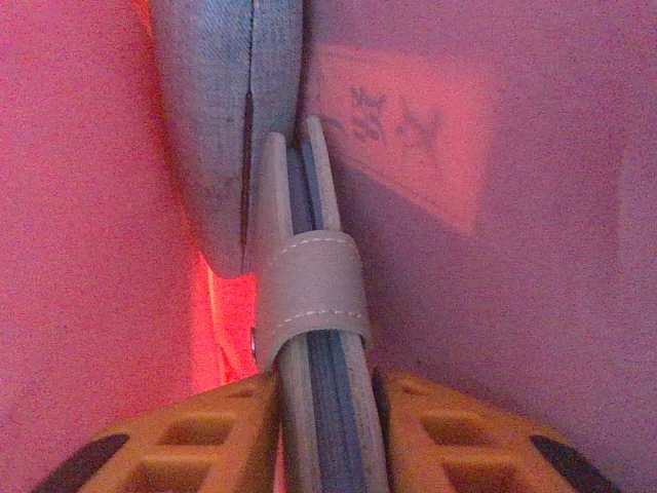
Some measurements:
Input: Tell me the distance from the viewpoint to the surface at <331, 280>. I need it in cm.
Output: Approx. 8.2 cm.
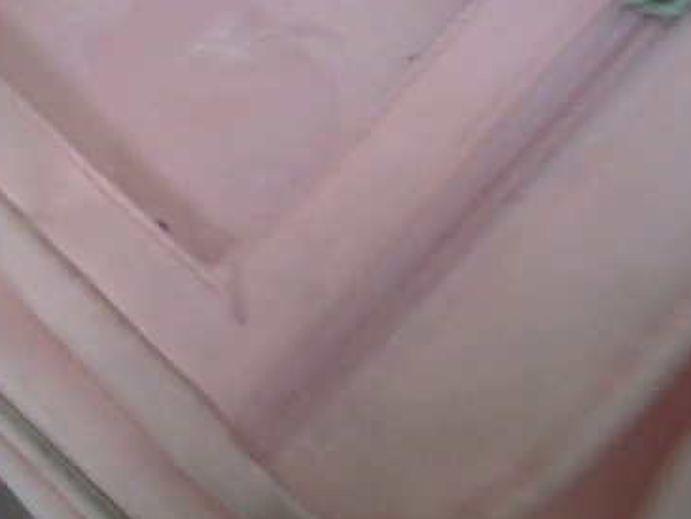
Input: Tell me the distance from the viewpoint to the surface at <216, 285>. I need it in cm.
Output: Approx. 12.2 cm.
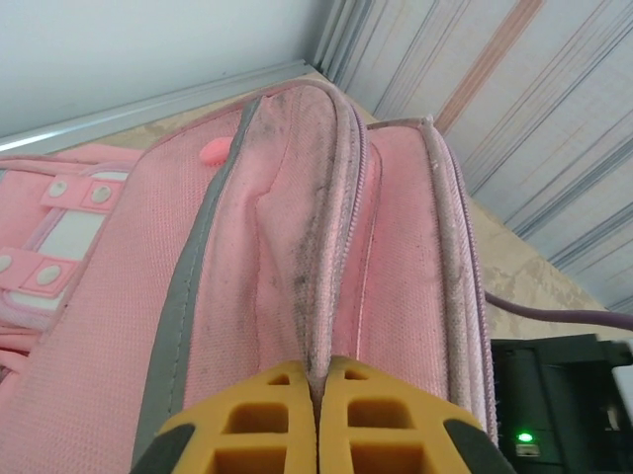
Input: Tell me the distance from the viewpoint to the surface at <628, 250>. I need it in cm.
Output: Approx. 56.9 cm.
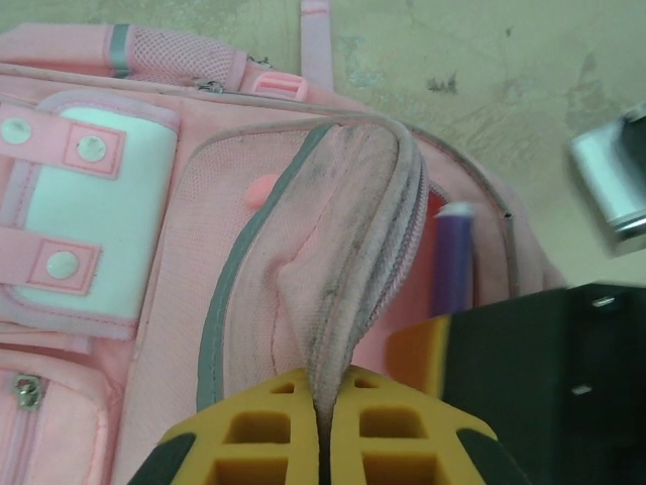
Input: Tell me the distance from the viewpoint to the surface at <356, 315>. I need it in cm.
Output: Approx. 7.9 cm.
